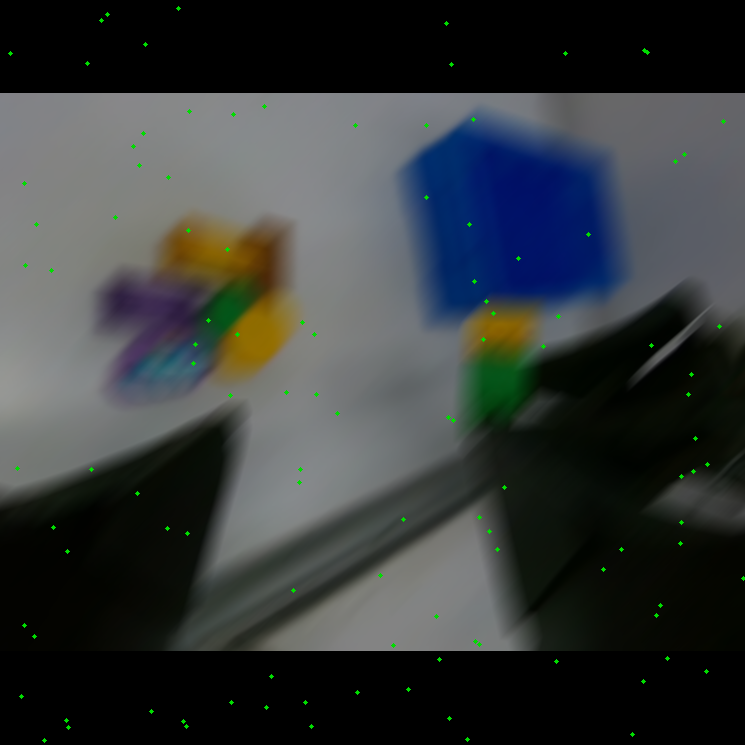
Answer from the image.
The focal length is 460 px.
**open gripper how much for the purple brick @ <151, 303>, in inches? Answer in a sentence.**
That'd be about 1.3 inches.

